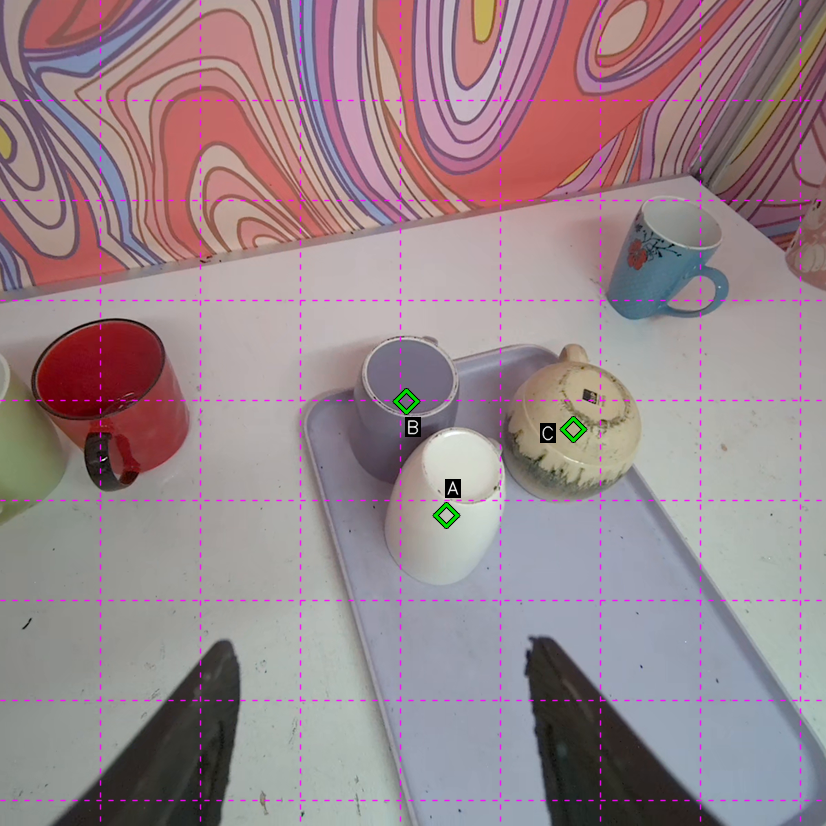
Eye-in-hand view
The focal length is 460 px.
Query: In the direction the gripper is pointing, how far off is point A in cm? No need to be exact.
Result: 16 centimeters.
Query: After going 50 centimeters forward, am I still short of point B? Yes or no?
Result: No.
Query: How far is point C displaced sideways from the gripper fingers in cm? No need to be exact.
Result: 14 centimeters right.
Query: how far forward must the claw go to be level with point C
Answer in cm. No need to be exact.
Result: 23 centimeters.
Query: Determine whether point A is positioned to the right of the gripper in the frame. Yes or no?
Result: Yes.
